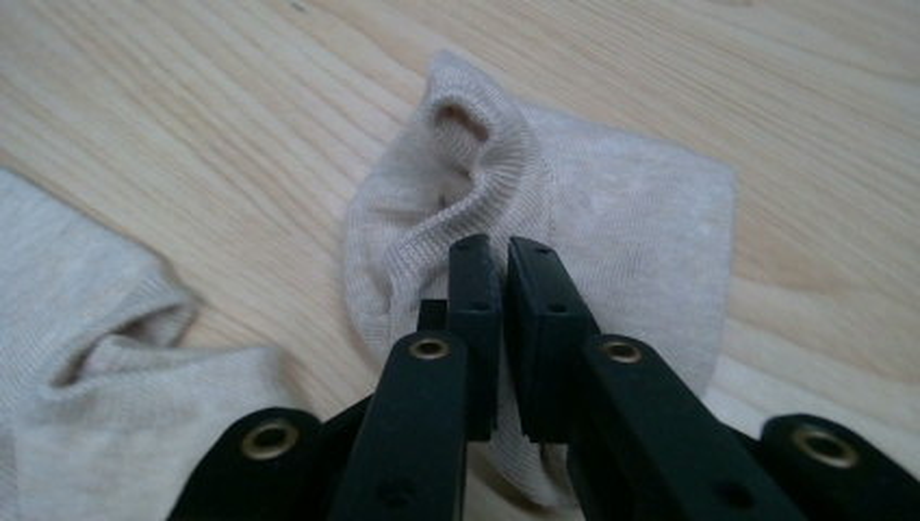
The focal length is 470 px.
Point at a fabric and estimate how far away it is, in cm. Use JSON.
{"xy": [495, 168], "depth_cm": 10.8}
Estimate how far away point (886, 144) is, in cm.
14.8
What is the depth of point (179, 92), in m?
0.142
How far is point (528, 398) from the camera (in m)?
0.079
